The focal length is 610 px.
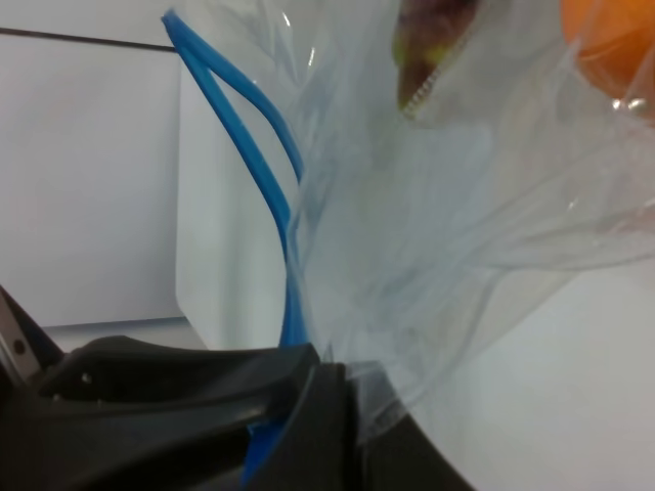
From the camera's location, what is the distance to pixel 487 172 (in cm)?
29.2

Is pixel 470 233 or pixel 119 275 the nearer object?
pixel 470 233

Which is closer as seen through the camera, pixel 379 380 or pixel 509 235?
pixel 379 380

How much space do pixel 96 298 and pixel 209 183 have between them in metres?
0.31

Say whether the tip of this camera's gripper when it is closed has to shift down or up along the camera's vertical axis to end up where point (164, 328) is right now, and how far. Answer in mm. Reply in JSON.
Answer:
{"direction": "down", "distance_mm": 118}

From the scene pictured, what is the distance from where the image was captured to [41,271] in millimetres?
832

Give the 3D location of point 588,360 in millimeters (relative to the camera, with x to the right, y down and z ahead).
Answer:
(109, 47, 258)

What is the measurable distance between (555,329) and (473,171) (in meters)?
0.08

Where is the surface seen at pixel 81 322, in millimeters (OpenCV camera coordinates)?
(-352, 107, 894)

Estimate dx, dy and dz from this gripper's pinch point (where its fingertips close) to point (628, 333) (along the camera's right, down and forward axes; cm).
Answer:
(11.3, 0.3, 12.2)

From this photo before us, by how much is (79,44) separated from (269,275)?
1.340ft

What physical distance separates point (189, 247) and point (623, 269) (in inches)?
23.54

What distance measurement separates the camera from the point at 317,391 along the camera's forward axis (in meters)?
0.10

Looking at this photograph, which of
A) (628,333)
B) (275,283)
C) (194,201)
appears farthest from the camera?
(194,201)

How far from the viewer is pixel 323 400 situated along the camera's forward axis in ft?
0.33

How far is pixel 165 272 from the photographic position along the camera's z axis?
91.1 centimetres

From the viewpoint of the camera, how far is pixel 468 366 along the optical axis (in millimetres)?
320

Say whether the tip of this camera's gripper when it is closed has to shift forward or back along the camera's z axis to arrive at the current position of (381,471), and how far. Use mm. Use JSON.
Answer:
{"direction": "back", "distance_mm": 39}

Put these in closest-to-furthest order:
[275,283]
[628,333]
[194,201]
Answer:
[628,333] → [275,283] → [194,201]

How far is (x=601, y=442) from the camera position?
254 mm

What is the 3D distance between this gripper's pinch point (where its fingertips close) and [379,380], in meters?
0.02

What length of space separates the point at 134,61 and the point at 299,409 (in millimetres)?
761

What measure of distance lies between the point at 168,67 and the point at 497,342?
631 millimetres

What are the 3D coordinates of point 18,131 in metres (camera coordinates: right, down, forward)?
(-0.369, -0.140, 0.748)

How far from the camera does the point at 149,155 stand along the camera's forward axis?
2.712ft

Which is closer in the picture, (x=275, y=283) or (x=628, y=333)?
(x=628, y=333)

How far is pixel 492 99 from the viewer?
0.29 m
